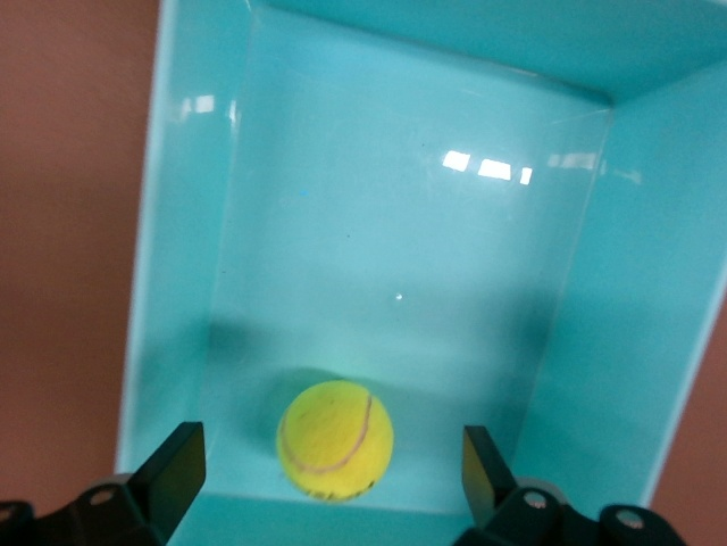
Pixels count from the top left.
Can you estimate how far the spot at (x=442, y=510) is from the ball at pixel (x=335, y=441)? 124 mm.
distance camera the spot at (x=350, y=105) 235 mm.
